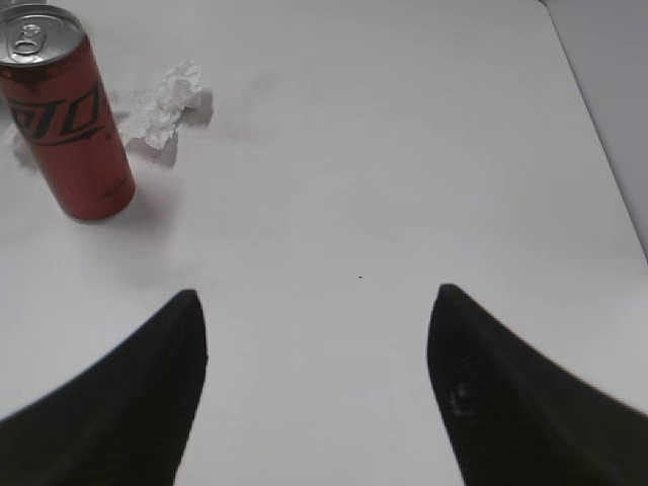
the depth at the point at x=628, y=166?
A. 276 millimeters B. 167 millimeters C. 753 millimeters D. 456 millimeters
D
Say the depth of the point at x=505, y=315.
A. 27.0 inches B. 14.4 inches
B
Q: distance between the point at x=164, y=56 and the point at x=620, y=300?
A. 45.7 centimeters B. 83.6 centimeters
A
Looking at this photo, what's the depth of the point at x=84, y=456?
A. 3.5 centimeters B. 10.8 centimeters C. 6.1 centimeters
C
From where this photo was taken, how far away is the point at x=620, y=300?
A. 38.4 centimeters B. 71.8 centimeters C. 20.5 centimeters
A
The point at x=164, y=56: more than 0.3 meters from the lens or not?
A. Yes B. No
A
